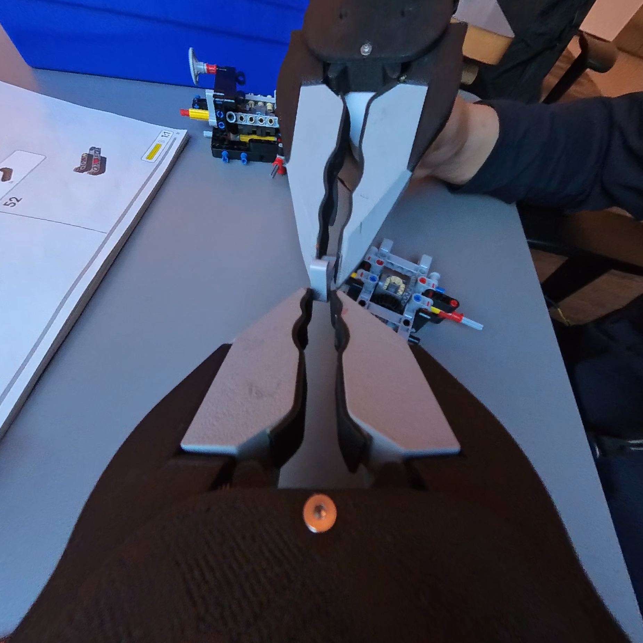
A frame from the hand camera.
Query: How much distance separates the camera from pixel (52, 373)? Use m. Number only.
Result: 0.147
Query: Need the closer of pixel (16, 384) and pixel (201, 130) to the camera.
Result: pixel (16, 384)
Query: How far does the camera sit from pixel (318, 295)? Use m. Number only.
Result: 0.140
